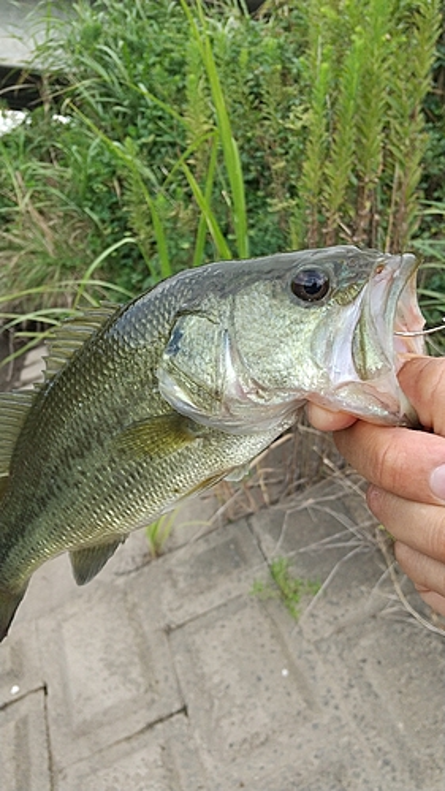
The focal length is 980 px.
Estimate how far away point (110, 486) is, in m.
0.829
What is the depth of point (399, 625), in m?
1.236
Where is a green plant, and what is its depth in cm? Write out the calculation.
Pixel: (285, 586)
Edges: (255, 581), (314, 595)
Size in pixels = √((314 - 255)² + (595 - 581)²) = 61 px
Actual size ≈ 8.0 cm
Depth = focal length × actual size / size in pixels = 980 × 8.0 / 61 = 128.5 cm
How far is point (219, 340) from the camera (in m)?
0.776
